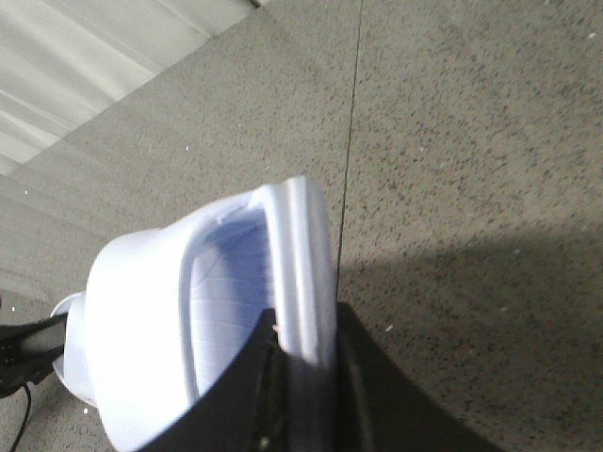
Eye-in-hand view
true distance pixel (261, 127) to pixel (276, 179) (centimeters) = 8.3
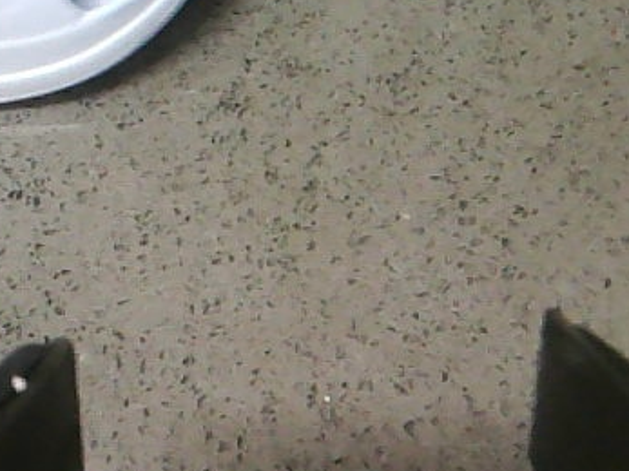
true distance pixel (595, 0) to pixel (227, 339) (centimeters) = 15.5
